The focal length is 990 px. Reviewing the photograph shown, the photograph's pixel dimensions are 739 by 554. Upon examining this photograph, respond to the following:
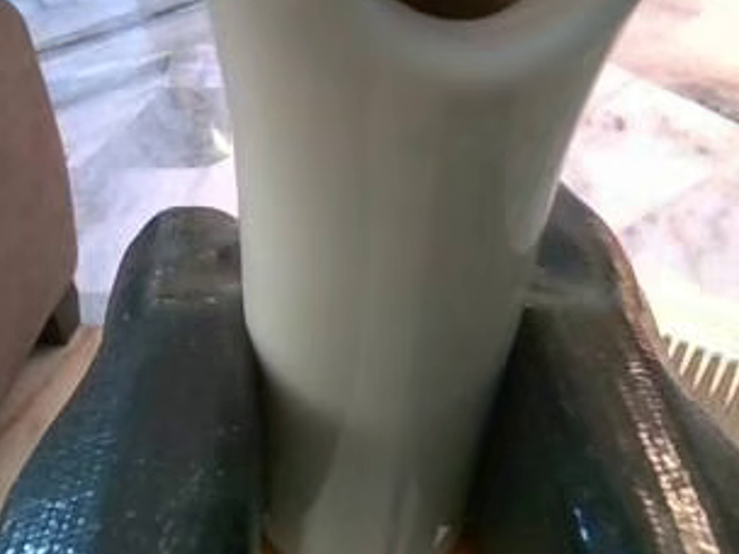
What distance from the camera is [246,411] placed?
0.236ft

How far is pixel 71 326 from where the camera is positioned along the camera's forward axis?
1.273m

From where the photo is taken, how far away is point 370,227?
63mm

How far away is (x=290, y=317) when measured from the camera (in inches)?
2.79

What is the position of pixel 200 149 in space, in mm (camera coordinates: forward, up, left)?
(1568, 205, 271)

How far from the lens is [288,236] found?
67 millimetres

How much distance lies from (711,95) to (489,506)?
1.482 m

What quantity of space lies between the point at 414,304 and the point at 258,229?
12 millimetres

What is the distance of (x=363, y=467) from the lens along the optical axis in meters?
0.080

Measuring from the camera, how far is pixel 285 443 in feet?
0.259

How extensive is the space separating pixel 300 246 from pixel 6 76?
1008 mm

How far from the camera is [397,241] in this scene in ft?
0.209

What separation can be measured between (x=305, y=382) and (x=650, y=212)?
127.0cm

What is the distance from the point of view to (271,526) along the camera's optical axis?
86mm

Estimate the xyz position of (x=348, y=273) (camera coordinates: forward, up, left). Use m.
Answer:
(0.066, 0.000, 0.001)

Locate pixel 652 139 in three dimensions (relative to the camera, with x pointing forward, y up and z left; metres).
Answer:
(1.401, 0.192, -0.389)

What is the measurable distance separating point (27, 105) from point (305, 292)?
1043 mm
